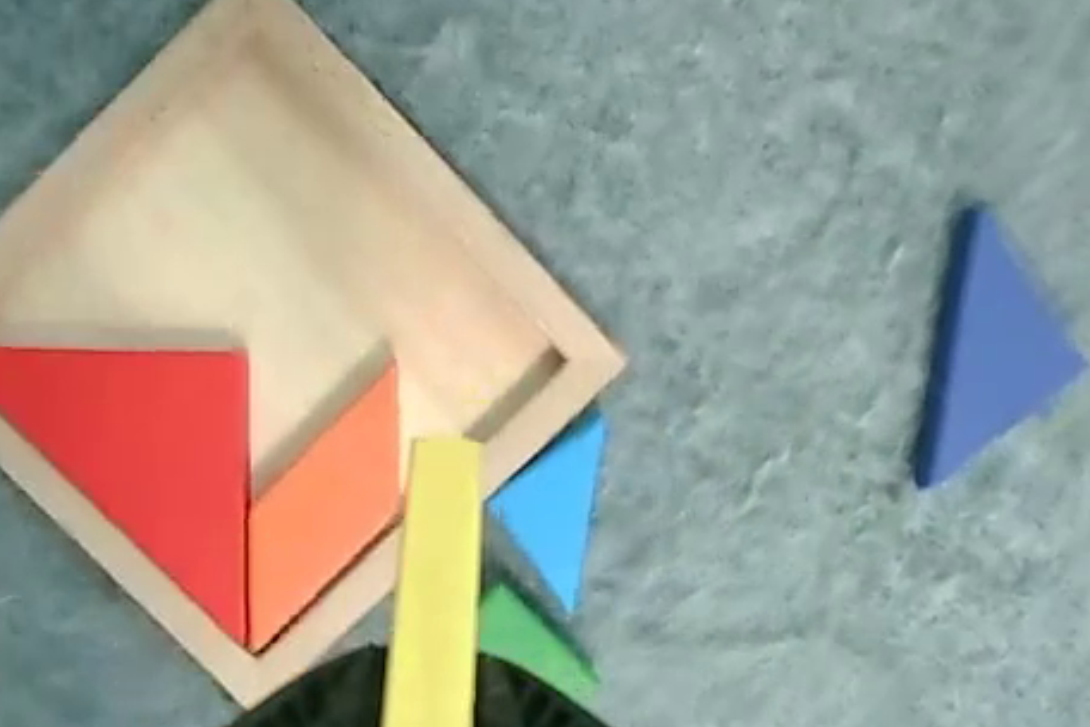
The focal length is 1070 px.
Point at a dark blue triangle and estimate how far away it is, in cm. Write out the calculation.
Position in the image: (1005, 359)
Opposite edges: (936, 344), (1082, 369)
Size in pixels = √((1082 − 936)² + (369 − 344)²) = 148 px
Actual size ≈ 3.4 cm
Distance from the camera = focal length × actual size ÷ size in pixels = 1070 × 3.4 ÷ 148 = 24.6 cm
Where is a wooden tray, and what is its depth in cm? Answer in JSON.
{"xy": [252, 204], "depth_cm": 24.7}
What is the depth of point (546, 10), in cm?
24.7
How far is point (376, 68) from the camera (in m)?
0.25
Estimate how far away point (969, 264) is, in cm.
25.3
